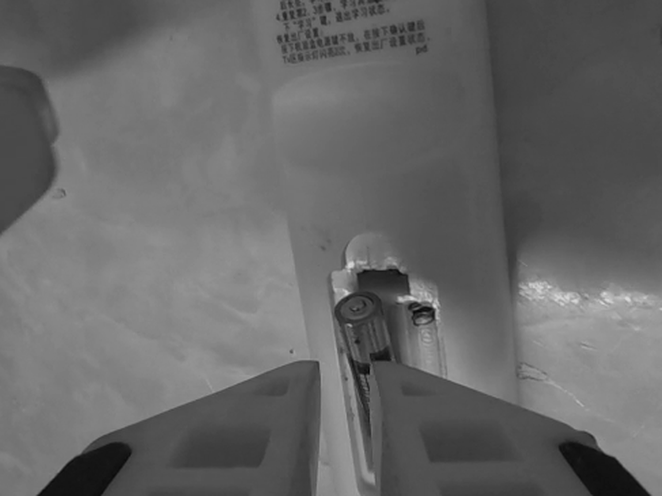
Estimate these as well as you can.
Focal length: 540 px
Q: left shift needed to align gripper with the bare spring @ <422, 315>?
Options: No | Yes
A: No
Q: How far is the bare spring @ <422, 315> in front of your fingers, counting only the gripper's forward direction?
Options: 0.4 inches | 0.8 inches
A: 0.8 inches
